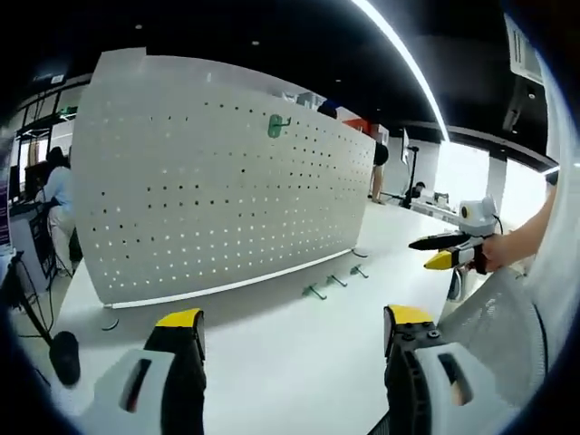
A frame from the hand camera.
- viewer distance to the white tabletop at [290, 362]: 217 mm
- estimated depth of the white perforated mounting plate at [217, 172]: 280 mm
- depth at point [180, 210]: 259 mm
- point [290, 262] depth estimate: 449 mm
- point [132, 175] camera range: 194 mm
